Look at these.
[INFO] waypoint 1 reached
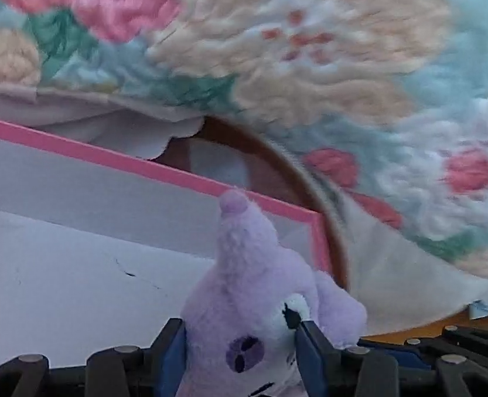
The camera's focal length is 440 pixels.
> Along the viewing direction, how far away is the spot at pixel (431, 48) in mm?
The estimated depth of the spot at pixel (431, 48) from the camera is 217 mm.
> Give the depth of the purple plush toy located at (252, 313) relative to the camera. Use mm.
The purple plush toy located at (252, 313) sits 134 mm from the camera.
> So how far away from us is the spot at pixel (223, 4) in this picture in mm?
From the lens, the spot at pixel (223, 4) is about 219 mm away.
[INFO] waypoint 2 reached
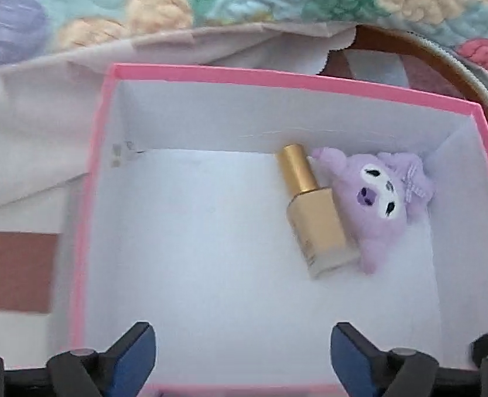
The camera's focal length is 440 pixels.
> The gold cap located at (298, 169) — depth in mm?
The depth at the gold cap located at (298, 169) is 349 mm.
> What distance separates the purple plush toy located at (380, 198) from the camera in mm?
The depth of the purple plush toy located at (380, 198) is 337 mm.
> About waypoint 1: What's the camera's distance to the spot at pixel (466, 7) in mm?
Looking through the camera, the spot at pixel (466, 7) is about 194 mm away.
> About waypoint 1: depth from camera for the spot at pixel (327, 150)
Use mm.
Along the camera's viewing axis, the spot at pixel (327, 150) is 317 mm out.
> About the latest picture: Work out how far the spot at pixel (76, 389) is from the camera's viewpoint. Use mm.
Seen from the camera, the spot at pixel (76, 389) lies at a depth of 78 mm.
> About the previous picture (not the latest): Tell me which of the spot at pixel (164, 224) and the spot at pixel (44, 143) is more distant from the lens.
Comparing the spot at pixel (44, 143) and the spot at pixel (164, 224), the more distant object is the spot at pixel (164, 224).
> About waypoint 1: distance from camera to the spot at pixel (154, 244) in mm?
The camera sees the spot at pixel (154, 244) at a depth of 362 mm.
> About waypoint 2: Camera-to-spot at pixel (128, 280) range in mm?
The picture puts the spot at pixel (128, 280) at a depth of 320 mm.
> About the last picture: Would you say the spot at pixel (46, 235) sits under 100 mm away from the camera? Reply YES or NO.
NO
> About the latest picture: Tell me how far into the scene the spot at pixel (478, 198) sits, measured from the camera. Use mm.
The spot at pixel (478, 198) has a depth from the camera of 308 mm.
